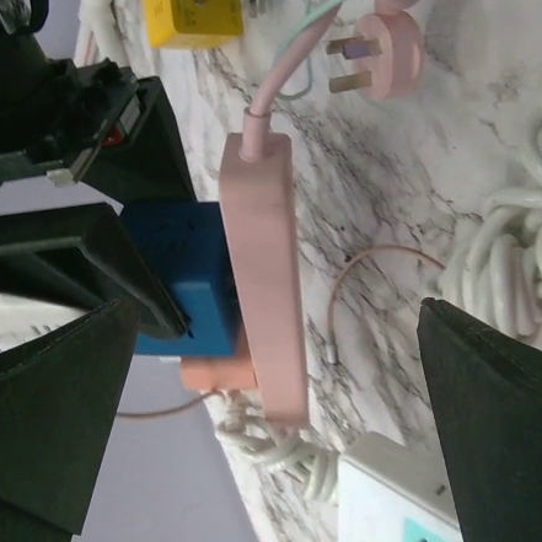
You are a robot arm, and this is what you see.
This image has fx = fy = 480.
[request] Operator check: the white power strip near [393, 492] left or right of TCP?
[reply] right
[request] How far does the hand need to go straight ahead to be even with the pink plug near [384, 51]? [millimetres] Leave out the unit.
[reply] 130
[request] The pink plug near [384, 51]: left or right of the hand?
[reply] right
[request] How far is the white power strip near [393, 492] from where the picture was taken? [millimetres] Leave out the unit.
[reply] 202
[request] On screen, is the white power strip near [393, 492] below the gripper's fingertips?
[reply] yes
